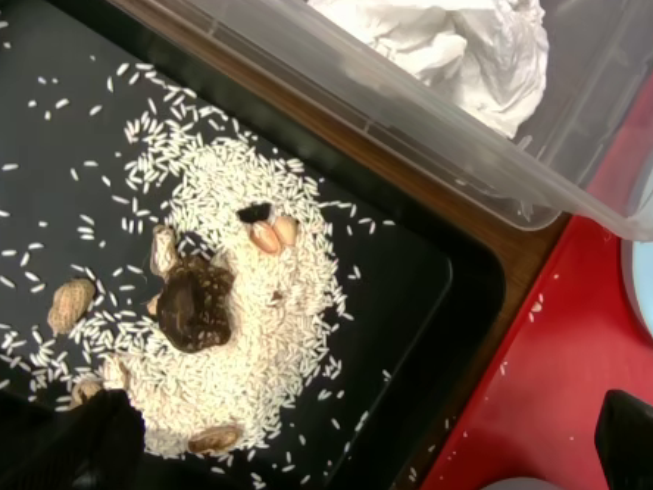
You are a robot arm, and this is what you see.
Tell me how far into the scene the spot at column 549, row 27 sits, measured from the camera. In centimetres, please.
The distance from the camera to the spot at column 549, row 27 is 24.1 centimetres.

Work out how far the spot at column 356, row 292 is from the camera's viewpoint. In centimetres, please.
The spot at column 356, row 292 is at a depth of 25.2 centimetres.

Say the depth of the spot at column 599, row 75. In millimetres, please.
The depth of the spot at column 599, row 75 is 247 millimetres.

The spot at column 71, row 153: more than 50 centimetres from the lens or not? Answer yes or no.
No

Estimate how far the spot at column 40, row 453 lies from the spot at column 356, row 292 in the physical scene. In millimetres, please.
Taking depth into account, the spot at column 356, row 292 and the spot at column 40, row 453 are 189 millimetres apart.

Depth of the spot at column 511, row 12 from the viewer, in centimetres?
Seen from the camera, the spot at column 511, row 12 lies at a depth of 20.1 centimetres.

